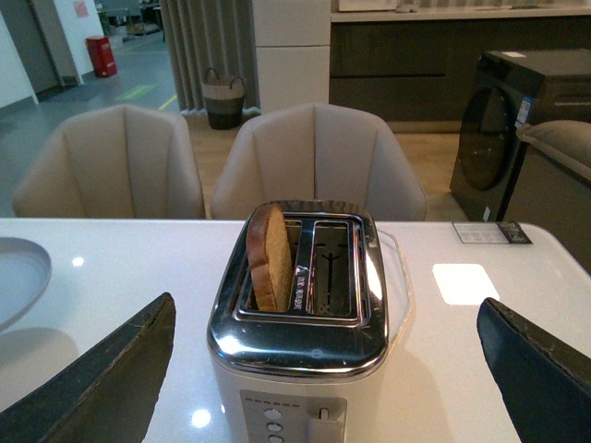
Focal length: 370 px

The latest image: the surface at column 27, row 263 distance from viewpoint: 49.1cm
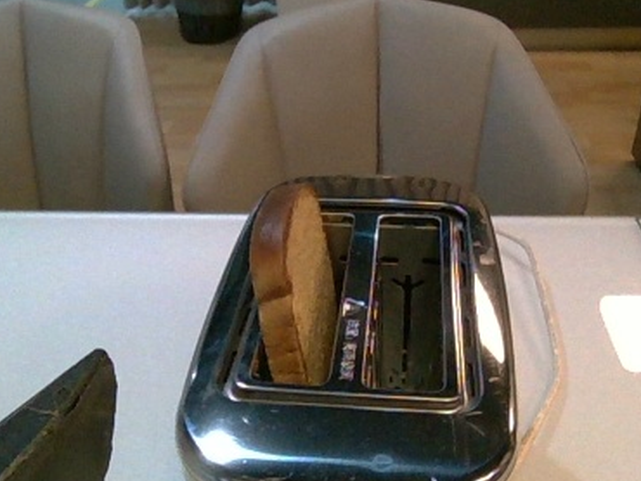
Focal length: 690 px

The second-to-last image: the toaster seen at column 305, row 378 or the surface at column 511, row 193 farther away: The surface at column 511, row 193
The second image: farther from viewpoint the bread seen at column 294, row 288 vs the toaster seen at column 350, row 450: The bread
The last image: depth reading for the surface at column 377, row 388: 30.7cm
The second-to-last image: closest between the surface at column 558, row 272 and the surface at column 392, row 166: The surface at column 558, row 272
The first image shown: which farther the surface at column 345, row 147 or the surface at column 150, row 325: The surface at column 345, row 147
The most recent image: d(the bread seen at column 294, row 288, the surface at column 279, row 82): 59.6cm
